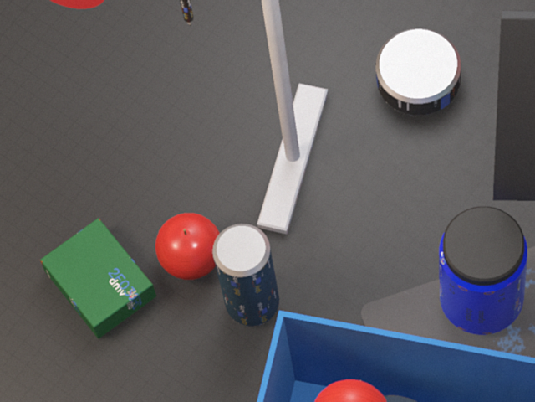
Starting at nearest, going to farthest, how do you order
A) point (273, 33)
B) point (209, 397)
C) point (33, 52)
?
point (273, 33), point (209, 397), point (33, 52)

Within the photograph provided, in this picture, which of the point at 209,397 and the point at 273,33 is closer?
the point at 273,33

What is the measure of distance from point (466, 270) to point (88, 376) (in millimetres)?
392

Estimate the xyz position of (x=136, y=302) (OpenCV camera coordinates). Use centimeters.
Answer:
(-12.7, 9.8, 215.3)

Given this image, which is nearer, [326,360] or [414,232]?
[326,360]

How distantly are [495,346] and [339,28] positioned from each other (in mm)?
381

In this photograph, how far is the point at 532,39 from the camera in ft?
5.899

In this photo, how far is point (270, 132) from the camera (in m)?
2.239

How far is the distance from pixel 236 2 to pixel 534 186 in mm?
421

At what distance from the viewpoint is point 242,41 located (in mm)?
2284

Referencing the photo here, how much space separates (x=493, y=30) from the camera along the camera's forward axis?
226.8cm

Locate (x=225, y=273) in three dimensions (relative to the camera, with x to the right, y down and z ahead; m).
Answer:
(-0.039, 0.066, 2.040)

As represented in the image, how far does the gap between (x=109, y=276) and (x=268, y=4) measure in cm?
36.8

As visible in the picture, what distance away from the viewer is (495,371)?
1.975m

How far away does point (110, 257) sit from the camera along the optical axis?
2.160m

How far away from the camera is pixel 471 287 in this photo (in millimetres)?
2025

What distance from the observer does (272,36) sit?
1.974 meters
